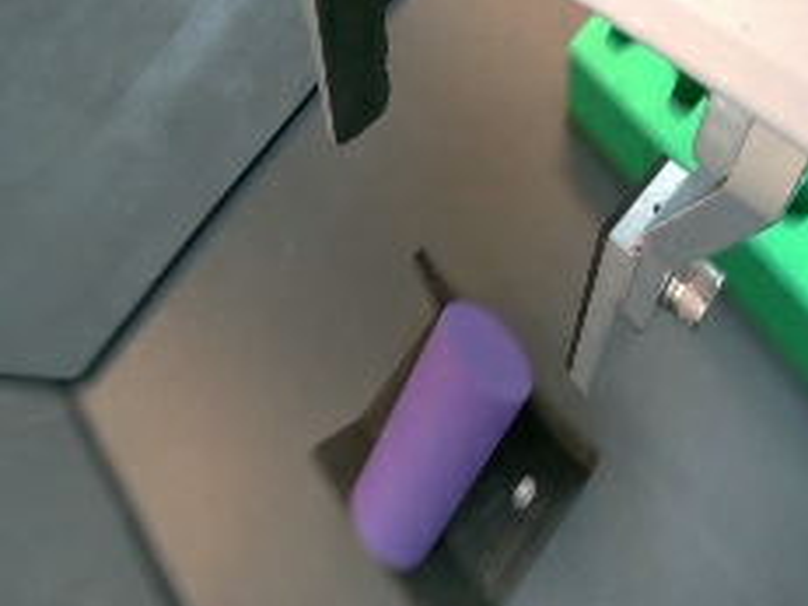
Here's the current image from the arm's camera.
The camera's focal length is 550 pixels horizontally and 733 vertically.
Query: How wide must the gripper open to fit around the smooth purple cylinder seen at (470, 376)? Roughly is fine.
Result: The smooth purple cylinder seen at (470, 376): about 5 centimetres.
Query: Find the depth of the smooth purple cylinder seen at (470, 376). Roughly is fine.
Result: Close to 24 centimetres.
